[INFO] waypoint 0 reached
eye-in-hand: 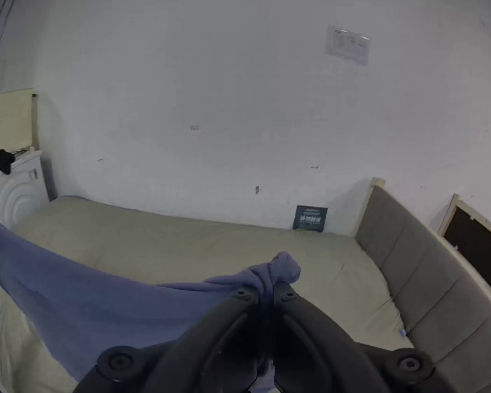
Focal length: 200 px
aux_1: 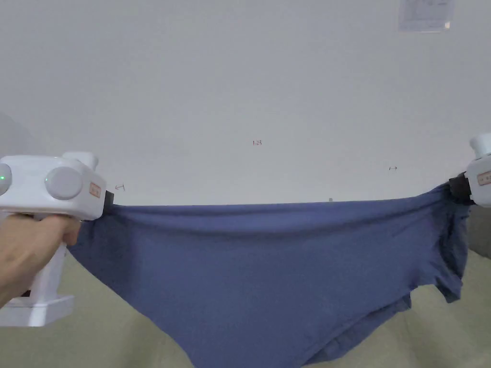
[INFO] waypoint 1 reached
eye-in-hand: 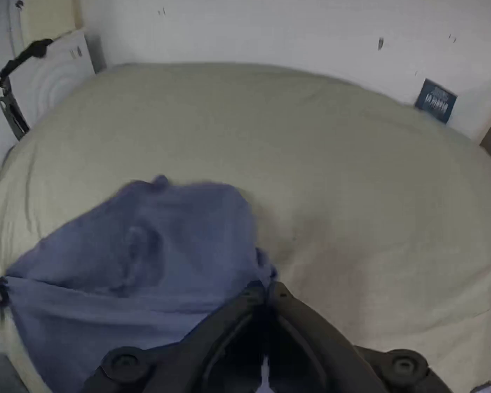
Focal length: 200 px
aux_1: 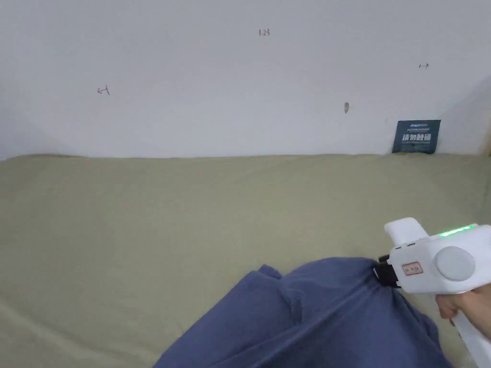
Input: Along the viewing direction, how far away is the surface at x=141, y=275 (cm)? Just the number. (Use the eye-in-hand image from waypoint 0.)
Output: 65
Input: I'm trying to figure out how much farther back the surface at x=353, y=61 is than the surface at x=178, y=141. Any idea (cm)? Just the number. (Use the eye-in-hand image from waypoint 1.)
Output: 21
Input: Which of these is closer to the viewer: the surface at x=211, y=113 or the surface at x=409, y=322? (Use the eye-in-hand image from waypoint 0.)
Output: surface at x=409, y=322
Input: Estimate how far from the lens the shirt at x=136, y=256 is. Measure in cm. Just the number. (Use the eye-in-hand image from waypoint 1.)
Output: 21
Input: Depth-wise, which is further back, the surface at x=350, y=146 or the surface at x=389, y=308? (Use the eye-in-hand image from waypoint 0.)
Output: surface at x=350, y=146
